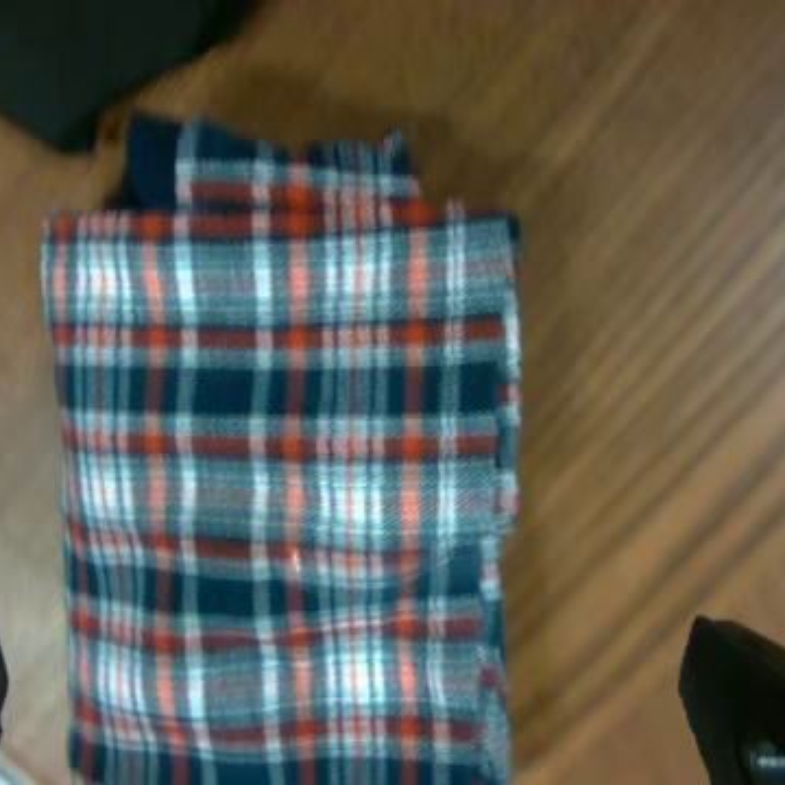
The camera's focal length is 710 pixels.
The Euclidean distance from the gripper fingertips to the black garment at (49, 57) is 24.7cm.
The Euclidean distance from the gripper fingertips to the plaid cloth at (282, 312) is 15.3cm.
